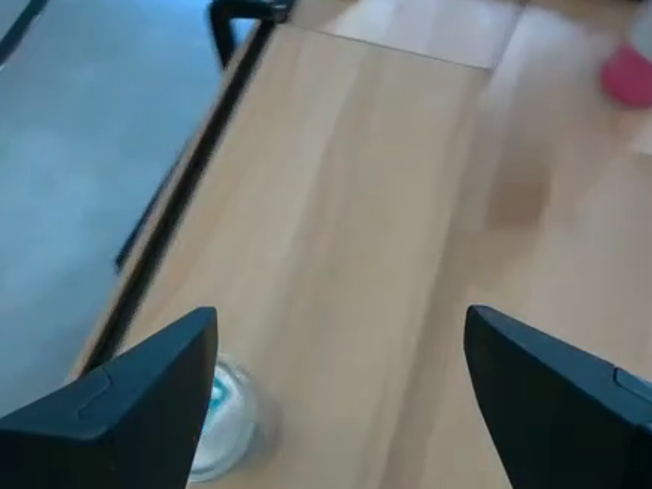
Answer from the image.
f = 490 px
[INFO] the spot at pixel column 330, row 431 distance from lens: 0.315 meters
[INFO] depth reading for the spot at pixel column 116, row 203: 1.340 meters
[INFO] the spot at pixel column 122, row 204 camera distance: 1.339 meters
[INFO] the spot at pixel column 311, row 285 distance from viewpoint: 0.354 meters
[INFO] camera-to-spot at pixel column 427, row 434 distance: 0.358 meters
[INFO] the spot at pixel column 93, row 299 depth from viewpoint: 1.225 meters
[INFO] distance from camera to the spot at pixel column 260, row 341: 0.337 meters
